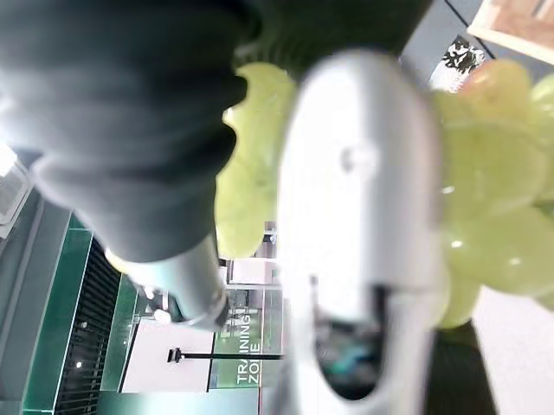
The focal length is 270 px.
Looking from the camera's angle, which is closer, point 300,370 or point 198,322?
point 300,370

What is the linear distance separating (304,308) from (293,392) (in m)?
0.03

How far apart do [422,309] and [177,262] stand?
0.256 feet

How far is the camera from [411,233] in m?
0.06

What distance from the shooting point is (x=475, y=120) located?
0.249ft

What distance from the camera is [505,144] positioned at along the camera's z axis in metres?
0.06

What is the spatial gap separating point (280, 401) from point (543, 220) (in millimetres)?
84

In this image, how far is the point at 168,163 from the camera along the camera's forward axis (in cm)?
6.7

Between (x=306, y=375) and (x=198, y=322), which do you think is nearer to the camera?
(x=306, y=375)

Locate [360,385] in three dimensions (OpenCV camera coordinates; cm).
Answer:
(2.2, 3.7, 6.2)

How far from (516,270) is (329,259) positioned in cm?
4.8

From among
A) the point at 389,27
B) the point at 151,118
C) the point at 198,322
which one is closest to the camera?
the point at 151,118

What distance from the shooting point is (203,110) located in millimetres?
62

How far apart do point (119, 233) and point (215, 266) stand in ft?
0.15

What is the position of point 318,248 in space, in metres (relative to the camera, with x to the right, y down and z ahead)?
(0.013, 0.006, 0.062)

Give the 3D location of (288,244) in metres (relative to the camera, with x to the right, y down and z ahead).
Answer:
(0.006, 0.006, 0.070)

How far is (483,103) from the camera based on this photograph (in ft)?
0.26

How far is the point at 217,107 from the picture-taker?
64mm

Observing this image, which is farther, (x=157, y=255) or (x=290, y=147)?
(x=157, y=255)

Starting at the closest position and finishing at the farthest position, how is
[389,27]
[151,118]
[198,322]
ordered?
1. [151,118]
2. [389,27]
3. [198,322]

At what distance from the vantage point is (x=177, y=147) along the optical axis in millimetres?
65

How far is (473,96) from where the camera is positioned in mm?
80
